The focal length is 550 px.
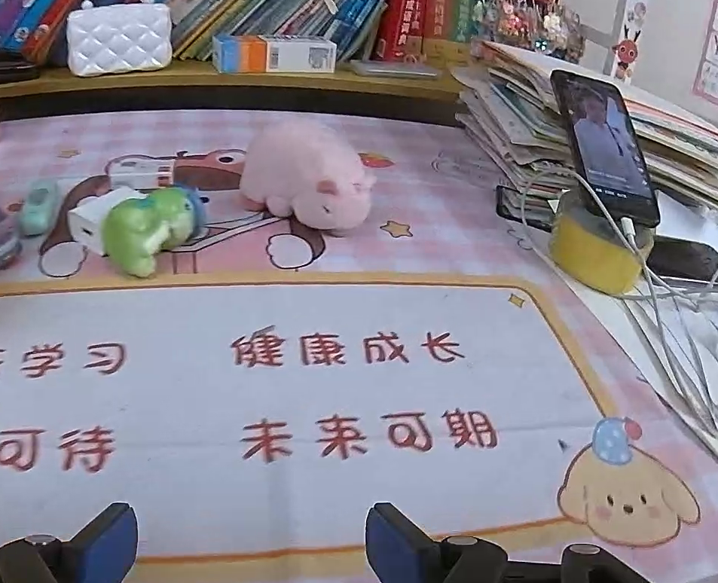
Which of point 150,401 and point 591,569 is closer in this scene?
point 591,569

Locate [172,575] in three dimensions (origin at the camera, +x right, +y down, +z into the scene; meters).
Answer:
(-0.072, 0.114, 0.197)

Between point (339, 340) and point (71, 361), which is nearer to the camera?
point (71, 361)

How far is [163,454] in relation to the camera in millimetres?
244

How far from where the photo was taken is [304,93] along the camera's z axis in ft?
2.233

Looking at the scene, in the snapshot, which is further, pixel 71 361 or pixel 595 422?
pixel 595 422

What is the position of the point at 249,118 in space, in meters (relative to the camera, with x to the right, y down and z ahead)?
(-0.117, -0.201, 0.617)

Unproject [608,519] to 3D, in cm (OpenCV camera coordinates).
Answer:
(13.7, 11.2, 25.9)

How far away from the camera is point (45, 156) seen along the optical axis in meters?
0.490

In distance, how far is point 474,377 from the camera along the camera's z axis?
325 mm

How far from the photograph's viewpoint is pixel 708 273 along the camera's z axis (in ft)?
1.593

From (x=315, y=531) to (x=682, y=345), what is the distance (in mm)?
325

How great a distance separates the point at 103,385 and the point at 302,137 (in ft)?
0.742

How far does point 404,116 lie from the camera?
72.3 cm

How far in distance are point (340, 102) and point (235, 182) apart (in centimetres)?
27.9

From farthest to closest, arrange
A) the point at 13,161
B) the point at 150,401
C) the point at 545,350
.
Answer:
the point at 13,161
the point at 545,350
the point at 150,401

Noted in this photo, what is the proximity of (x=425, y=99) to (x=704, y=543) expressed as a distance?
1.988 feet

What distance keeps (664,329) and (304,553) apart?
1.093 feet

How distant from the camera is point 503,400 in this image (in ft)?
1.033

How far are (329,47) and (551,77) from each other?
11.49 inches

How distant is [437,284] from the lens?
0.397m

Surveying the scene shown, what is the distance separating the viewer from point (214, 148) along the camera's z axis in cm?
53.5

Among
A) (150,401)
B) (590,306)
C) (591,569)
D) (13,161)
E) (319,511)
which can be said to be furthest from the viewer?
(13,161)
